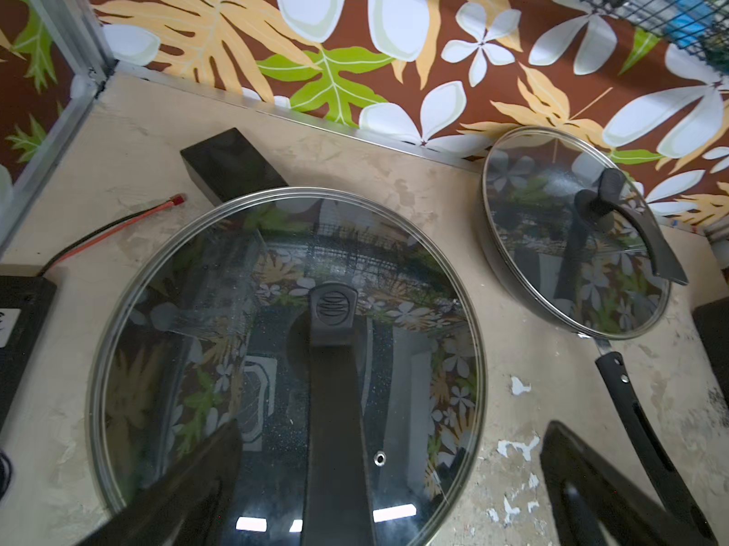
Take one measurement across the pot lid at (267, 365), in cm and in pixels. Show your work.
Real size: about 30.2 cm
Edges: (96, 364), (483, 368)
Size in pixels = sqrt((483 - 96)^2 + (368 - 364)^2) = 387 px
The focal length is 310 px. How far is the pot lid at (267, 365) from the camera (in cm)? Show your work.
Depth = focal length * real size / size in pixels = 310 * 30.2 / 387 = 24.2 cm
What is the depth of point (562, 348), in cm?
44.3
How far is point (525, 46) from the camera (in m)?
0.398
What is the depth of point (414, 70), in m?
0.430
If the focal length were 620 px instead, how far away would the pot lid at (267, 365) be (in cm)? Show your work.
Depth = focal length * real size / size in pixels = 620 * 30.2 / 387 = 48.4 cm
